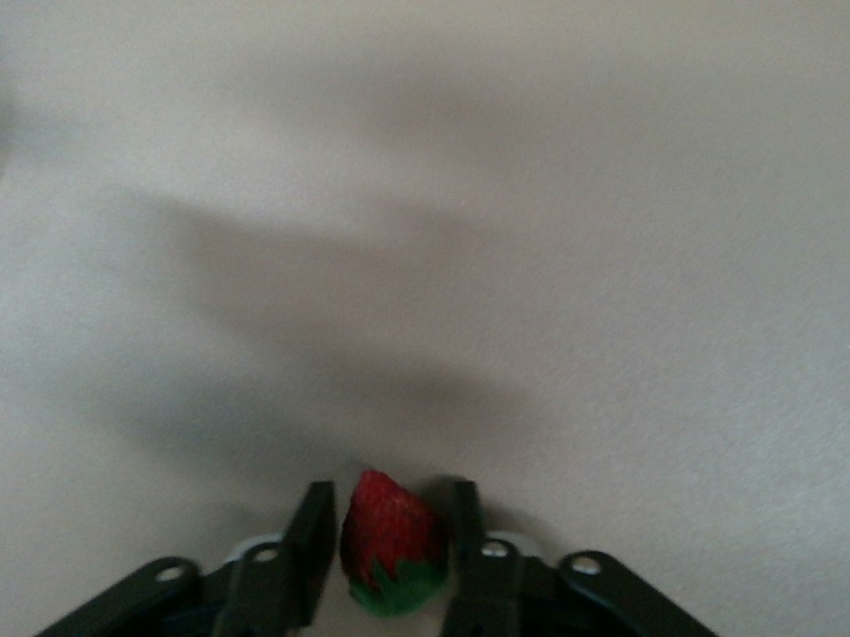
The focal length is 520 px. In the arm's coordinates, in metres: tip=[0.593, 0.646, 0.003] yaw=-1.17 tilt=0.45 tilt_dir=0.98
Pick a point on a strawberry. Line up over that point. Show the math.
Strawberry: pixel (393, 544)
Where the gripper would land: (394, 507)
Error right in the picture ≈ 0.010 m
Error up in the picture ≈ -0.007 m
Picture right, in the arm's axes = (cos(yaw), sin(yaw)) = (cos(-1.17), sin(-1.17)) = (0.390, -0.921)
Picture up, in the arm's axes = (-sin(yaw), cos(yaw)) = (0.921, 0.390)
Move = error right × picture right + error up × picture up = 0.010 × (0.390, -0.921) + (-0.007) × (0.921, 0.390) = (-0.003, -0.012) m
Target = tip + move = (0.593, 0.646) + (-0.003, -0.012) = (0.590, 0.634) m
Length of the move = √((-0.003)² + (-0.012)²) = 0.012 m
Already lined up (within 0.02 m)? 0.012 < 0.02, so yes
